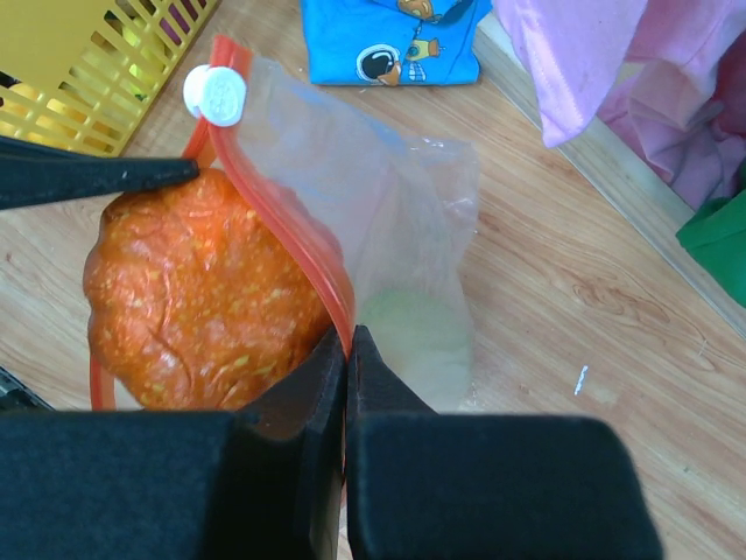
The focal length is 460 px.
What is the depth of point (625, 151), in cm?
34.1
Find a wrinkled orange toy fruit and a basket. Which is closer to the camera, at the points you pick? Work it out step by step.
Wrinkled orange toy fruit: pixel (205, 312), depth ≈ 12.1 cm
Basket: pixel (86, 64), depth ≈ 33.6 cm
Depths: 12.1 < 33.6
Closer: wrinkled orange toy fruit
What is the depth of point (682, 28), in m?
0.19
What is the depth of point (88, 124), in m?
0.37
